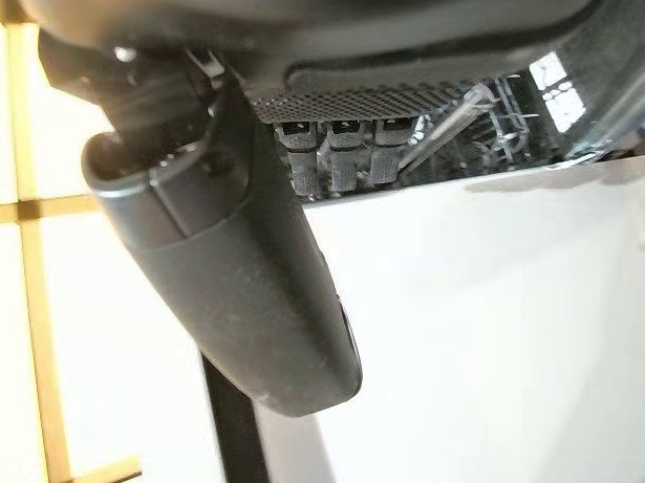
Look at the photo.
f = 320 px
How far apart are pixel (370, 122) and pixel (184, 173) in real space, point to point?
3.9 inches

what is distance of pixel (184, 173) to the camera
1.8 inches

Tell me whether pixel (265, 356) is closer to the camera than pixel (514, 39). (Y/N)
N

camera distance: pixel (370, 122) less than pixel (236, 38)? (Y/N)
N

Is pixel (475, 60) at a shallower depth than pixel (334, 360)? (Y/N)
Y

